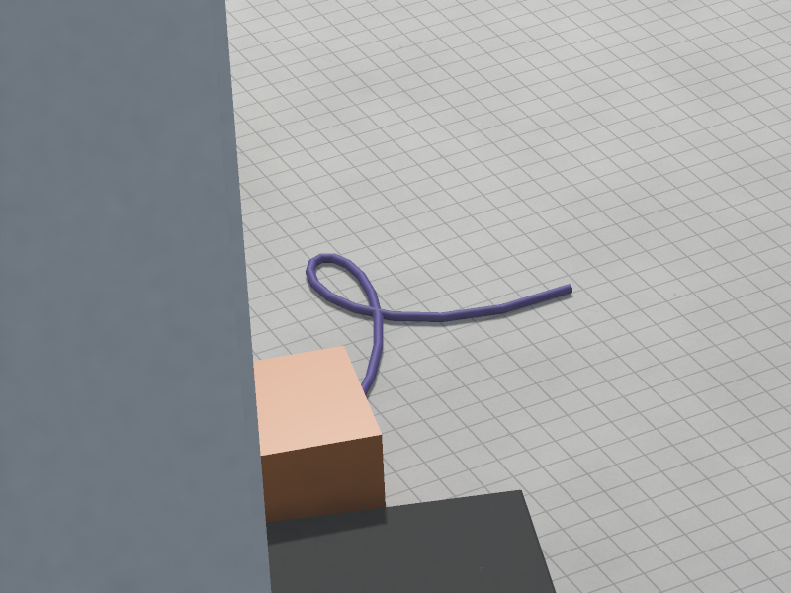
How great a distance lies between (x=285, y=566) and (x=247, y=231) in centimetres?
21.5

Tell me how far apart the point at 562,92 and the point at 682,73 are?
0.145ft

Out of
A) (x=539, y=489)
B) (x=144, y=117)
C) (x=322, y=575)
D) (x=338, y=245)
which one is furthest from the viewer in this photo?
(x=338, y=245)

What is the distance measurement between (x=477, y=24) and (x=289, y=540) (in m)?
0.345

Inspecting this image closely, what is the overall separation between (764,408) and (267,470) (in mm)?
167

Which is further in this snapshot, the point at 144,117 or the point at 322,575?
the point at 322,575

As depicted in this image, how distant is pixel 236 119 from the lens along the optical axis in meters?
1.072

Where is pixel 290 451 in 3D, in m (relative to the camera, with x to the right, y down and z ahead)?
(-0.028, 0.041, 0.829)

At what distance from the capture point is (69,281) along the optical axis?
51.8cm

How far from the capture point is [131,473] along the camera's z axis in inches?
21.36

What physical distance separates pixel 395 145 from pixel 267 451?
9.62 inches

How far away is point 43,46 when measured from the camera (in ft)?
1.620

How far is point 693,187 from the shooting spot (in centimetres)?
102.2

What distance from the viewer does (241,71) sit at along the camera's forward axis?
43.33 inches

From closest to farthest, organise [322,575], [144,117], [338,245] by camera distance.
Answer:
[144,117] < [322,575] < [338,245]

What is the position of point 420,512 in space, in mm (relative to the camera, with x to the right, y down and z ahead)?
(7, 58, 833)

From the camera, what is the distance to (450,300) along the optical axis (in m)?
0.970

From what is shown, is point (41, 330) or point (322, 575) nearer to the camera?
point (41, 330)

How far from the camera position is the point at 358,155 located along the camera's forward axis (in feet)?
3.437

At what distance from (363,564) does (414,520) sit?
0.023m

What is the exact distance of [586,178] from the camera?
1029 mm

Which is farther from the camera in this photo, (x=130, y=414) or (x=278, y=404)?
(x=278, y=404)

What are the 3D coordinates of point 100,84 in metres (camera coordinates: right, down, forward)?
(-0.048, -0.034, 0.501)
